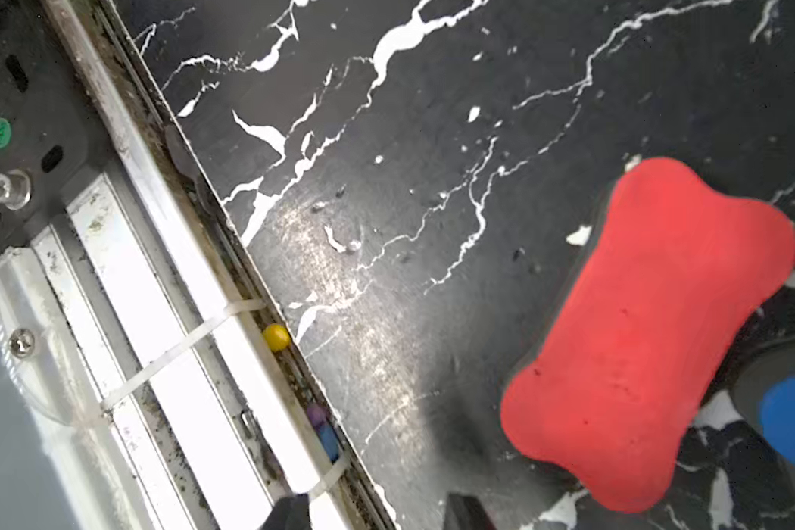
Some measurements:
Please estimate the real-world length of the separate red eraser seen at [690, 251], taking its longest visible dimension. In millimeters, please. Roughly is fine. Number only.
65
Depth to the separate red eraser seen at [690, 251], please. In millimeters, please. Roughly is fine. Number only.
110
